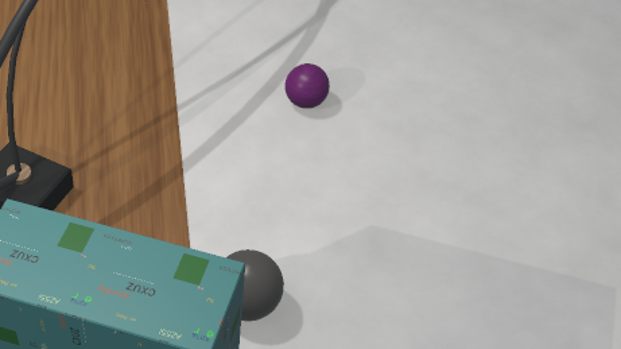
<question>How far from the camera would you say the ball at x=307, y=85 is (cm)? Answer in a sentence.</question>
<answer>That's 89.4 centimetres.</answer>
<question>Hey, which is nearer the camera, the point at x=356, y=330 or the box at x=108, y=348? Answer in a sentence.</question>
<answer>Pretty sure it's the box at x=108, y=348.</answer>
<question>Please tell me the depth of the point at x=159, y=64 as seen from the camera. (Unit: cm) Tell me briefly.</question>
<answer>Maybe 94.9 centimetres.</answer>
<question>I want to know how far the box at x=108, y=348 is from the ball at x=307, y=85. (Unit: cm) Tell me briefly.</question>
<answer>Looks like 43.5 centimetres.</answer>
<question>Depth estimate for the point at x=249, y=333, please. (Unit: cm) Answer in a sentence.</question>
<answer>It's about 74.6 centimetres away.</answer>
